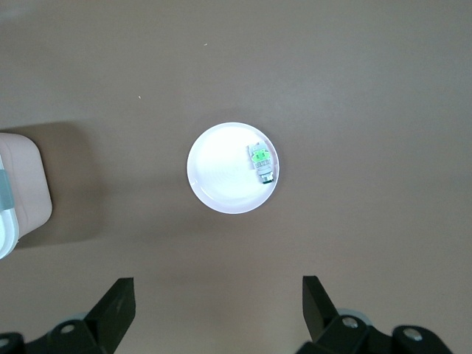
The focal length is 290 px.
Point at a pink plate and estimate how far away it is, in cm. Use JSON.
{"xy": [221, 177], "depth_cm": 58.9}
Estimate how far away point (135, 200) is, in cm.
60.4
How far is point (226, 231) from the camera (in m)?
0.609
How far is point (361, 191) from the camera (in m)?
0.589
